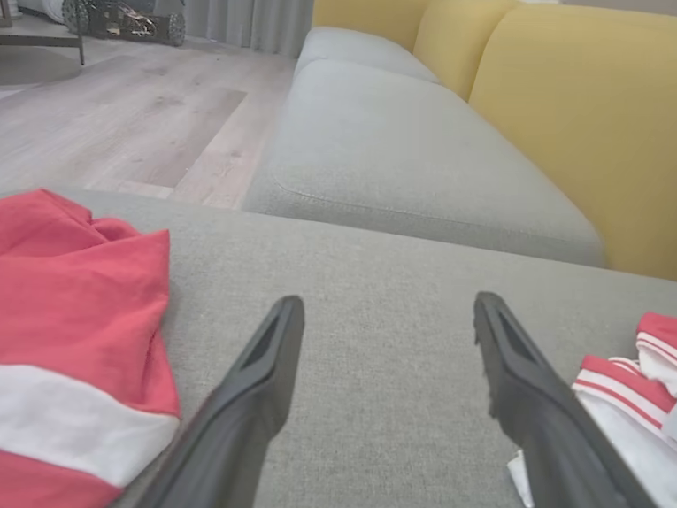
**Question:** Camera-to-spot at x=349, y=436 range?
**Answer:** 0.22 m.

**Question:** Camera distance of the spot at x=595, y=338?
**Answer:** 0.32 m.

**Question:** Of the spot at x=458, y=426 and the spot at x=558, y=292, is the latter farther from the camera? Write 1 for yes and 0 for no.
**Answer:** 1

